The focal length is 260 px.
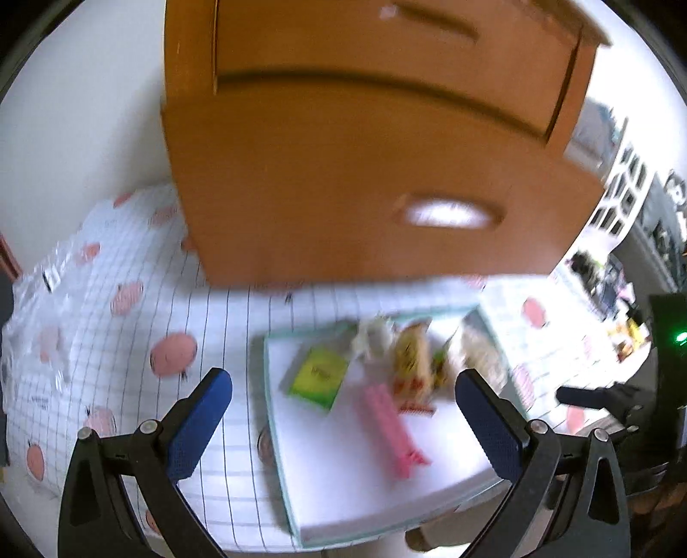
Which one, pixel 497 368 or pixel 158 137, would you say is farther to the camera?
pixel 158 137

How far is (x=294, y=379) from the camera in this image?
28.1 centimetres

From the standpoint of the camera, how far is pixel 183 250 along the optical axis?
38.4 centimetres

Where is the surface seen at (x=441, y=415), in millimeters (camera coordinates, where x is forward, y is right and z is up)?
(270, 116, -141)

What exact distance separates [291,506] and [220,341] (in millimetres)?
209

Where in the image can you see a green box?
[318,378]

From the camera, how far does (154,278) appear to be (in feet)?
1.122

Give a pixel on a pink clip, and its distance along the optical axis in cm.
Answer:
(393, 429), 23.7 cm

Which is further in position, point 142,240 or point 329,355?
point 142,240

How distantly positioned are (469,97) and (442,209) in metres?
0.156

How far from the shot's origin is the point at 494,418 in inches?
2.77

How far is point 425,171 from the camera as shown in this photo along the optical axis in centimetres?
14.6

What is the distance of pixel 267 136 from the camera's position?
0.115 metres

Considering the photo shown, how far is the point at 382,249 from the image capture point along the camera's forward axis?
0.196 metres

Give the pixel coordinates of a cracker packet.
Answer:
(412, 365)

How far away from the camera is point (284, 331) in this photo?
0.958 feet

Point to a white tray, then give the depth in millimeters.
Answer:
(365, 481), 219 millimeters

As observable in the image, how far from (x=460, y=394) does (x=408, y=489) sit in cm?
20.0

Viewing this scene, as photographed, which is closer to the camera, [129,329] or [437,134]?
[437,134]

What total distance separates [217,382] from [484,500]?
1.054 ft

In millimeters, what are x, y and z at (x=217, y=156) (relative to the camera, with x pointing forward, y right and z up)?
(117, -68, 75)
